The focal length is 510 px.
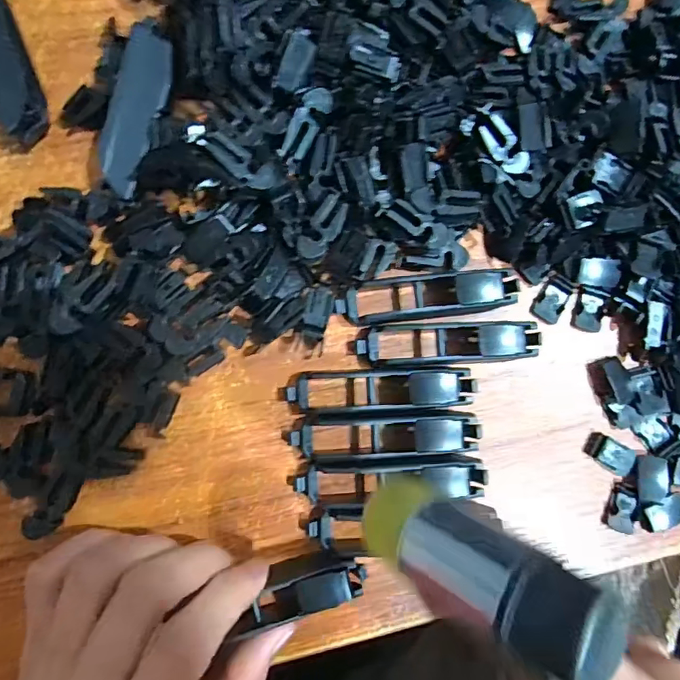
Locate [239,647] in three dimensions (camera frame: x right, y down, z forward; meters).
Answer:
(-0.037, 0.112, 0.186)

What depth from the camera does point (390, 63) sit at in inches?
8.05

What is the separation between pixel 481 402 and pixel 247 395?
3.88 inches

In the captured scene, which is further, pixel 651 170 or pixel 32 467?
pixel 651 170

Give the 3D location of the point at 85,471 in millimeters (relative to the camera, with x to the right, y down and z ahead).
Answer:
(-96, 50, 192)

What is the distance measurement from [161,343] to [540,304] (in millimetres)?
159

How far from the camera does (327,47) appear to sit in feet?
0.635

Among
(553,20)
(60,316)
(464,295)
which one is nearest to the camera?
(60,316)

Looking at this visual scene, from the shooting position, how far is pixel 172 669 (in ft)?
0.501

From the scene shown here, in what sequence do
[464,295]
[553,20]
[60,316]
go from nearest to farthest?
[60,316] → [464,295] → [553,20]

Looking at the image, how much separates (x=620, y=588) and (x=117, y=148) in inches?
13.20

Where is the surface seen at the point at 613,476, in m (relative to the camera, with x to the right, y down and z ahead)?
(0.120, 0.060, 0.222)

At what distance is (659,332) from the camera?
219 millimetres

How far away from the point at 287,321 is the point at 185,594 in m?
0.102

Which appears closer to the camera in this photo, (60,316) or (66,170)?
(60,316)

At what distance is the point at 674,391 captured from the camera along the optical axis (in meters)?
0.223

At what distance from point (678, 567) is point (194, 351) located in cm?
27.8

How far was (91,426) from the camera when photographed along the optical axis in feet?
0.629

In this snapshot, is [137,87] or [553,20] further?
[553,20]

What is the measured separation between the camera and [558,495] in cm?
21.7

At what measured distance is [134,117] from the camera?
19.4cm

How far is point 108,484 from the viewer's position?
0.200 m

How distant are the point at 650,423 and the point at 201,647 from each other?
200 mm
